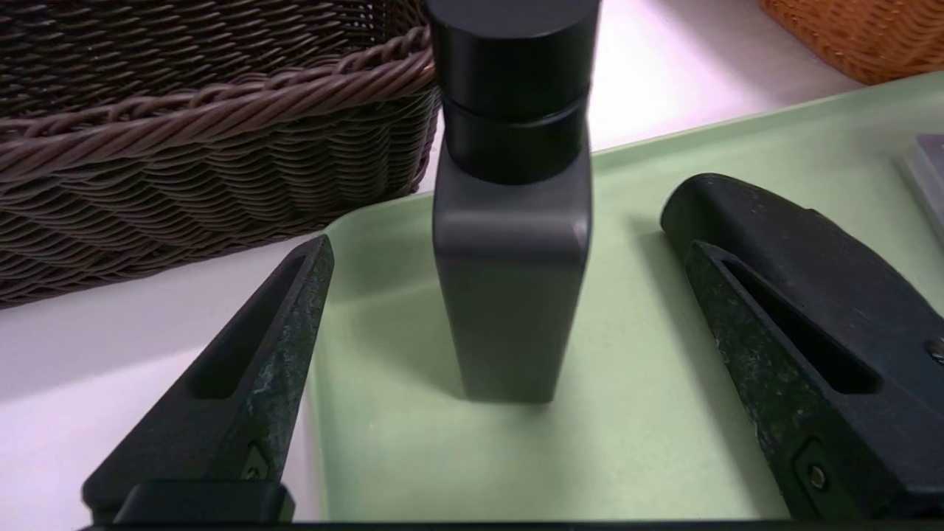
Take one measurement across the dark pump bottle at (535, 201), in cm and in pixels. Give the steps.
Real span ≈ 3.3 cm
Opposite edges: (434, 201), (591, 201)
Apparent span = 591 - 434 = 157 px
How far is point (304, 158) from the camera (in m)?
0.176
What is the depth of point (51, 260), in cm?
19.1
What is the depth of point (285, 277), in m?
0.101
